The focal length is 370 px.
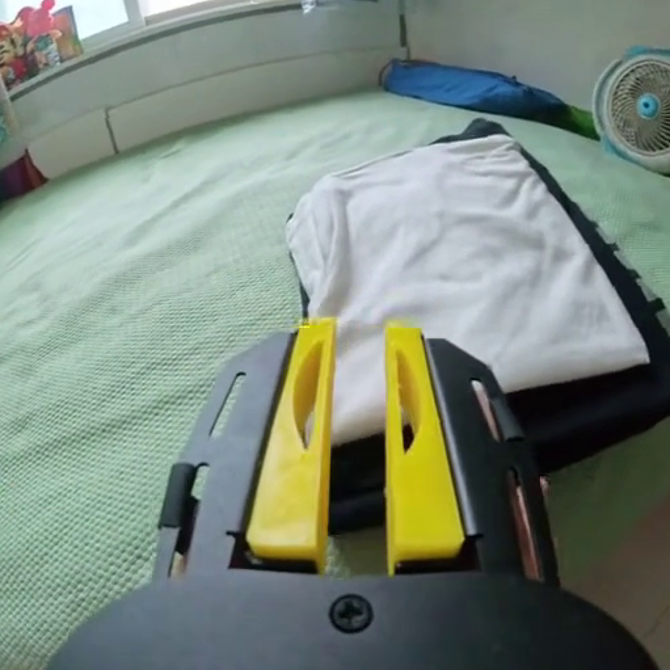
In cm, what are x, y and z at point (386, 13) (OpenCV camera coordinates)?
(20.0, -145.3, 127.9)

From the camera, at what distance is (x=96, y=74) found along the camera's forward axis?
1086 millimetres

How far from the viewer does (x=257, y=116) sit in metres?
1.265

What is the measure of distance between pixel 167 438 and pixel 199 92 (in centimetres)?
153.3

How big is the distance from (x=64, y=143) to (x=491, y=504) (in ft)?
6.006

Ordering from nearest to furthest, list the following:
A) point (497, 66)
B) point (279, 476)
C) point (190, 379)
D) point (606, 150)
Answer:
point (279, 476) → point (190, 379) → point (606, 150) → point (497, 66)

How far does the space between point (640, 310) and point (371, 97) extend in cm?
134.3

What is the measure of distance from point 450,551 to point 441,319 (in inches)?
7.24

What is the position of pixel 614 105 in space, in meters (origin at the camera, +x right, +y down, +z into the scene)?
(0.613, -0.520, 0.574)

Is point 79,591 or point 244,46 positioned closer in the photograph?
point 79,591

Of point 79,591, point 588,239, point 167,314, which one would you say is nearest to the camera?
point 79,591

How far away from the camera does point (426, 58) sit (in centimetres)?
132.3

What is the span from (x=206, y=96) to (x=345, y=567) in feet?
5.488

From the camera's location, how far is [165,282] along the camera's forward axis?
1.507 ft

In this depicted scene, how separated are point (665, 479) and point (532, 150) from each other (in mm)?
671

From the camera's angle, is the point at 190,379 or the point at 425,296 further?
the point at 190,379

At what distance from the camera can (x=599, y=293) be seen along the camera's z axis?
0.730 ft

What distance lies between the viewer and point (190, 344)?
14.32 inches

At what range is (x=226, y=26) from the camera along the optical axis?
115.0 centimetres

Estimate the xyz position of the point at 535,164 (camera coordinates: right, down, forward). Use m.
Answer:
(0.202, -0.176, 0.316)

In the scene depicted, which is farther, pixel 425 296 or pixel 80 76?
pixel 80 76

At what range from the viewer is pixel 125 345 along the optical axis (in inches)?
15.17

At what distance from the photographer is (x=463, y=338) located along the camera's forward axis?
213 mm
